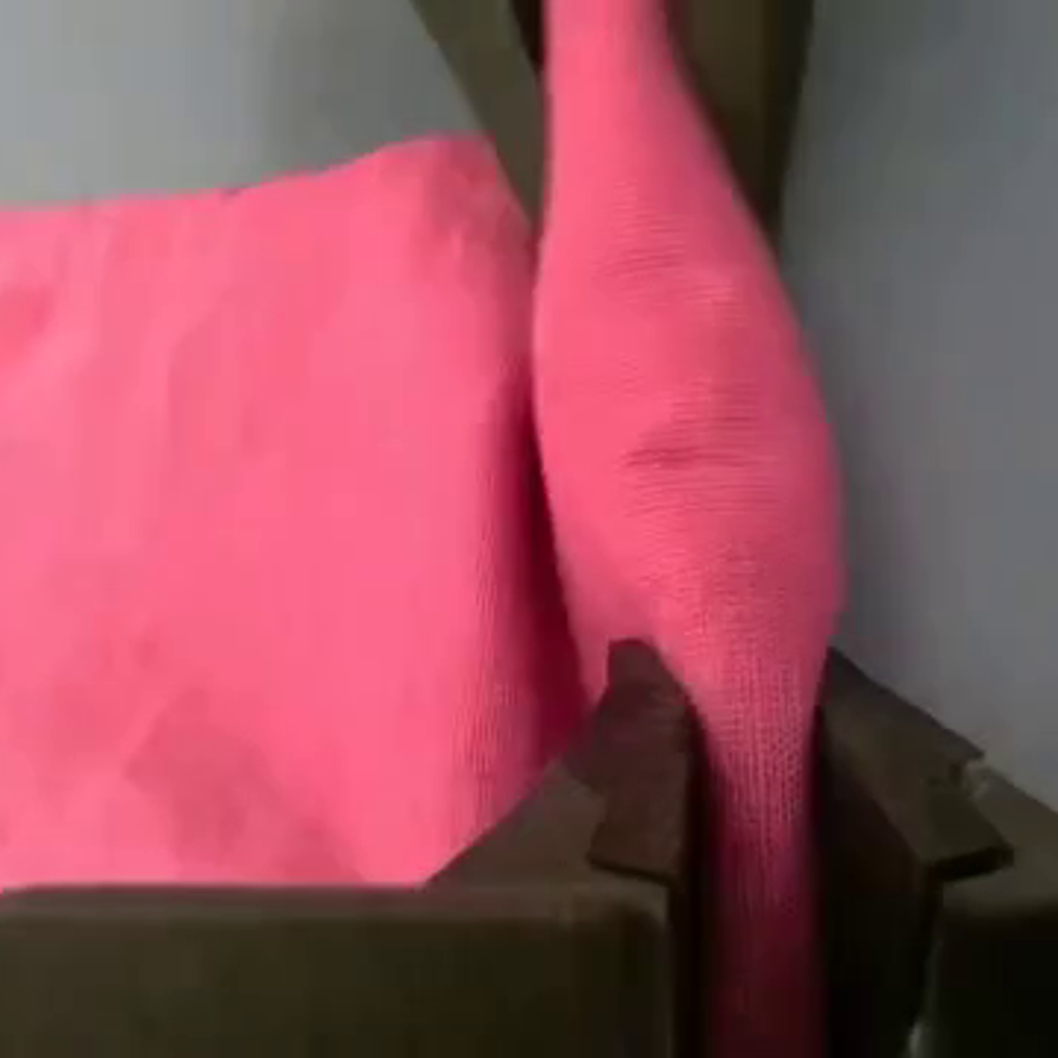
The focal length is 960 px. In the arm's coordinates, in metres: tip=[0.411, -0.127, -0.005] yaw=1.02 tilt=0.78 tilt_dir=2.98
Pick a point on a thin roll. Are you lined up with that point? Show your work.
Thin roll: at (686, 504)
Where the gripper would land if it went straight down: (759, 724)
Gap right in the picture ~ 0.001 m
Gap up in the picture ~ 0.017 m
Picture right, in the arm's axes = (cos(yaw), sin(yaw)) = (cos(1.02), sin(1.02)) = (0.523, 0.852)
Picture up, in the arm's axes = (-sin(yaw), cos(yaw)) = (-0.852, 0.523)
Move = gap right * picture right + gap up * picture up = 0.001 * (0.523, 0.852) + 0.017 * (-0.852, 0.523) = (-0.014, 0.010) m
New position = tip + move = (0.411, -0.127) + (-0.014, 0.010) = (0.397, -0.117) m
Length of the move = sqrt((-0.014)**2 + 0.010**2) = 0.017 m
Lined up (within 0.02 m)? 0.017 < 0.02, so yes
